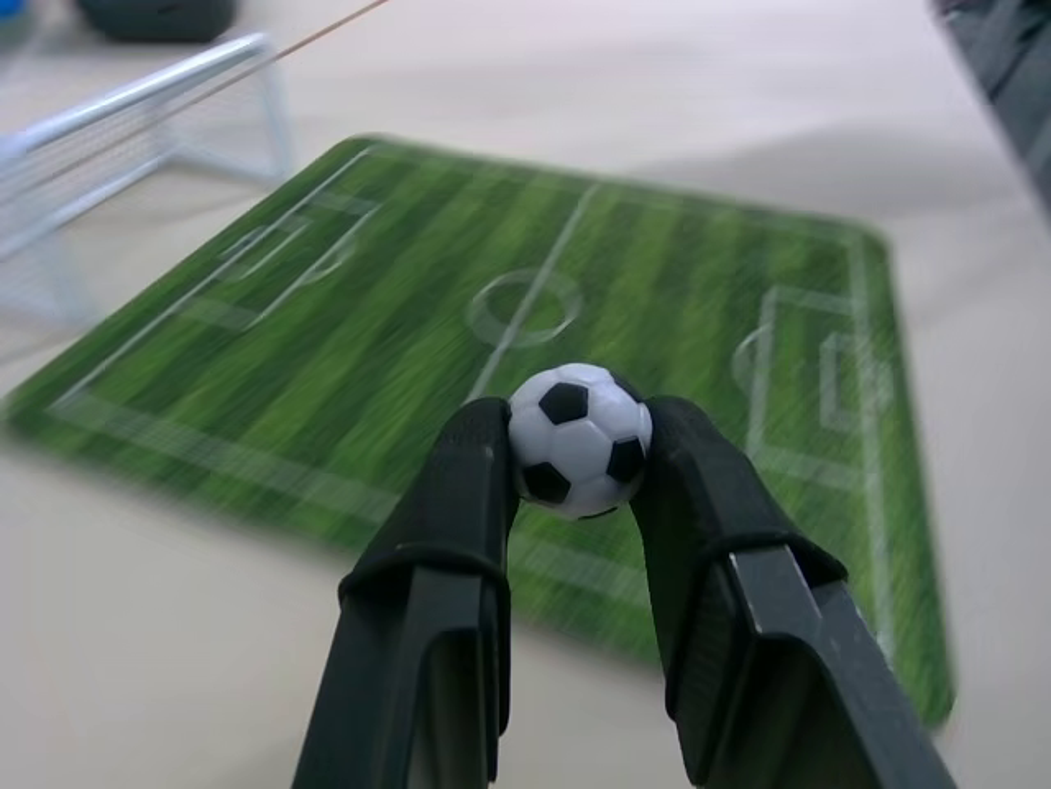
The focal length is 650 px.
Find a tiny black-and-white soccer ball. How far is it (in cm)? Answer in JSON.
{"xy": [575, 438], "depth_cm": 8.5}
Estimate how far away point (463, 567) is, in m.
0.063
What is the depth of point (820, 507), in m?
0.163
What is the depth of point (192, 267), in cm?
23.2
